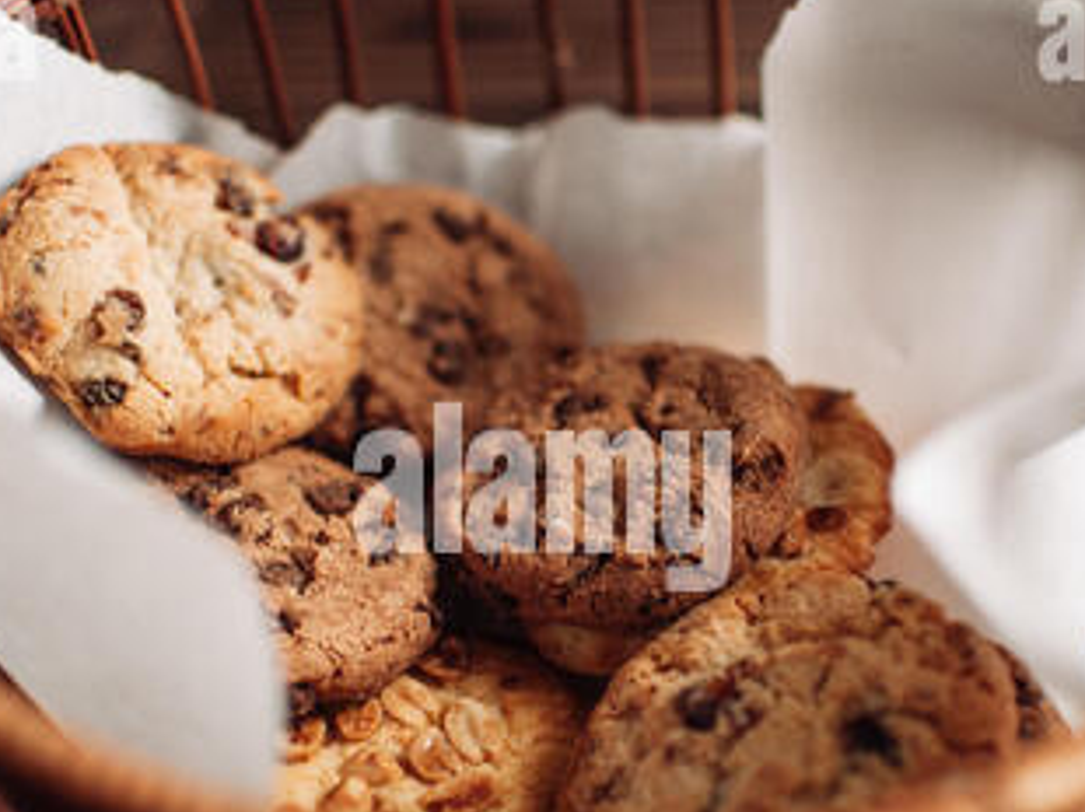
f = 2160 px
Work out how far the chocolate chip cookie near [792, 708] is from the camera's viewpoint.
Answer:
About 33.2 cm.
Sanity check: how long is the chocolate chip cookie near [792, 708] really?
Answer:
About 7.0 cm.
